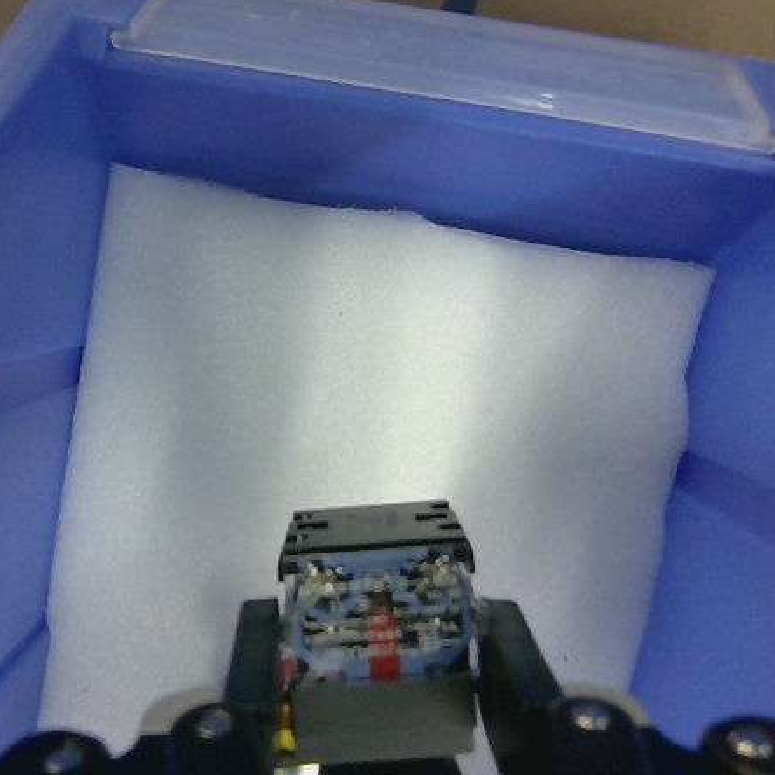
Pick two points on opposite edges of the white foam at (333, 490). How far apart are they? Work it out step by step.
Real size ≈ 17.1 cm
Endpoints: (72, 450), (661, 541)
Size in pixels = sqrt((661 - 72)^2 + (541 - 450)^2) = 596 px
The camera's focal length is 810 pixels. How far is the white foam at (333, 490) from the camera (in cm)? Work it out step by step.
Distance = focal length * real size / size in pixels = 810 * 17.1 / 596 = 23.2 cm
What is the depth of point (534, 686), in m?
0.122
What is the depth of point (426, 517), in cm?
16.4
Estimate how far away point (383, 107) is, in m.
0.192
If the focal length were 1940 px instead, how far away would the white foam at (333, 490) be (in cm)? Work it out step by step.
Distance = focal length * real size / size in pixels = 1940 * 17.1 / 596 = 55.7 cm
